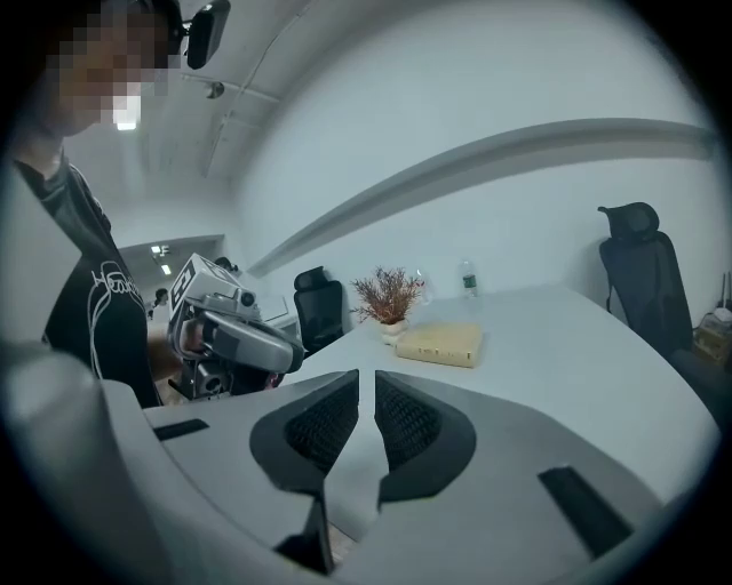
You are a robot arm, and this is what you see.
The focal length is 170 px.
Question: pixel x=336, y=355 further than 100 centimeters from cam
(Y/N)
Answer: N.

Question: Would you say pixel x=378, y=305 is behind pixel x=319, y=152, depth-wise, from the camera's view? (Y/N)
Answer: N.

Question: How far is pixel x=378, y=305 away from pixel x=265, y=344? Measure in centimeters. Reply in plain English.
Answer: That's roughly 43.4 centimeters.

Question: Which is closer to the camera if you compare pixel x=265, y=344 and pixel x=269, y=179? Reply in plain English.
Answer: Pixel x=265, y=344, by the look of it.

Question: Say how far pixel x=319, y=152 is from pixel x=336, y=355. Measure in centimeters. Reply in plain English.
Answer: About 133.5 centimeters.

